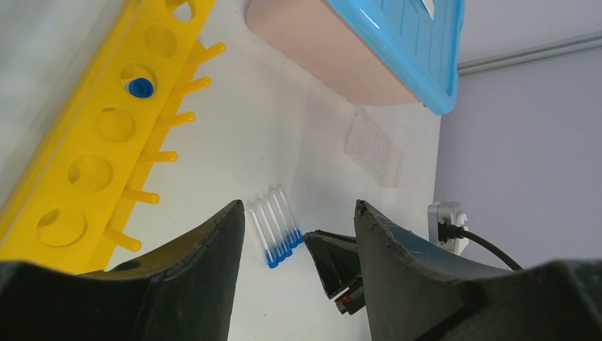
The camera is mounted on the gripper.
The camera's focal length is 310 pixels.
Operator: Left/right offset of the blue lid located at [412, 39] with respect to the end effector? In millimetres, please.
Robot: right by 131
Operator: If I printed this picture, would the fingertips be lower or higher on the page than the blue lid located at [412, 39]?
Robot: lower
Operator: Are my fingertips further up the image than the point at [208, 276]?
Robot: yes
